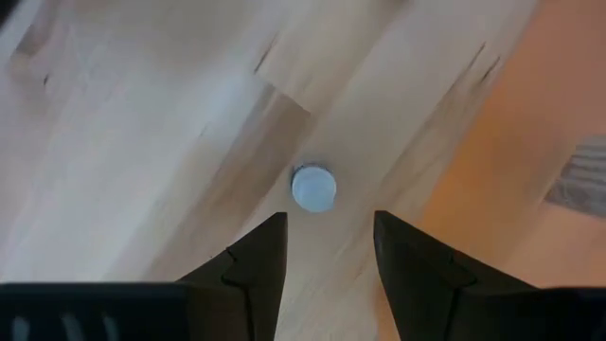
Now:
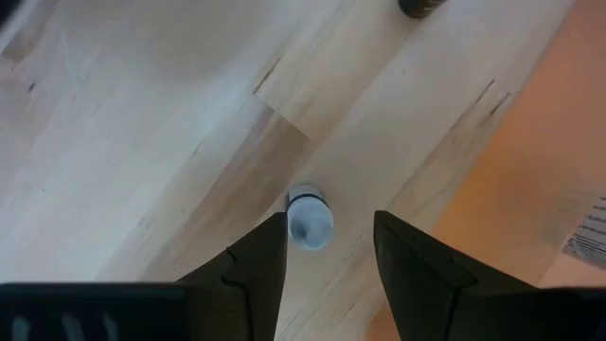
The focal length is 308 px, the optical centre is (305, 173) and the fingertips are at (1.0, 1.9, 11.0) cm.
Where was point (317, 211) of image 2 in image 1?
[321, 178]
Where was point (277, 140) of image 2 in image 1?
[280, 117]
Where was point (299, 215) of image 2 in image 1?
[304, 182]
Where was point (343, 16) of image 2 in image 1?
out of view
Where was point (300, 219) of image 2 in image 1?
[305, 186]
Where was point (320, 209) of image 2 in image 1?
[323, 176]
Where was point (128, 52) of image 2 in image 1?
[132, 42]
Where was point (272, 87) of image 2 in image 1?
[271, 66]
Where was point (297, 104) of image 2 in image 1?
[297, 81]
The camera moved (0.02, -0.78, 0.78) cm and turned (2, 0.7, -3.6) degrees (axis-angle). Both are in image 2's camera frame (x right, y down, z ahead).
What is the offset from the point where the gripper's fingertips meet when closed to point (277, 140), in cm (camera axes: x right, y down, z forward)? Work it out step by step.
Same point in image 1: (280, 117)
Lens distortion: small
Corrected for the turn = (280, 117) rotated by (-2, -0.7, 3.6) degrees = (280, 126)
Parallax in y = 126 - 140 = -14 px
Pixels from centre = 126 - 173 = -47 px
Depth = (focal length * move down - pixels from centre * move ahead) / parallax = (308 * (-0.78) - (-47) * 0.78) / (-14) = (-240.24 - (-36.66)) / (-14) = -203.58 / (-14) = 14.5 cm
Right of the camera = (x - centre x) * depth / focal length = (277 - 305) * 14.5 / 308 = -1.3 cm
Down from the camera = (y - centre y) * depth / focal length = (140 - 173) * 14.5 / 308 = -1.6 cm
Offset = (right, down, depth) - fingertips = (-1.3, -1.6, 14.5) - (1.0, 1.9, 11.0) = (-2.3, -3.5, 3.5) cm
Between the fingers? no
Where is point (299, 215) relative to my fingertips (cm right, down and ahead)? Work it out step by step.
Same point in image 1: (304, 182)
Lens distortion: small
Corrected for the turn = (304, 182) rotated by (-2, -0.7, 3.6) degrees = (299, 193)
Parallax in y = 193 - 215 = -22 px
Pixels from centre = 193 - 173 = 20 px
Depth = (focal length * move down - pixels from centre * move ahead) / parallax = (308 * (-0.78) - 20 * 0.78) / (-22) = (-240.24 - 15.6) / (-22) = -255.84 / (-22) = 11.6 cm
Right of the camera = (x - centre x) * depth / focal length = (299 - 305) * 11.6 / 308 = -0.2 cm
Down from the camera = (y - centre y) * depth / focal length = (215 - 173) * 11.6 / 308 = 1.6 cm
Offset = (right, down, depth) - fingertips = (-0.2, 1.6, 11.6) - (1.0, 1.9, 11.0) = (-1.2, -0.3, 0.6) cm
Between the fingers? maybe
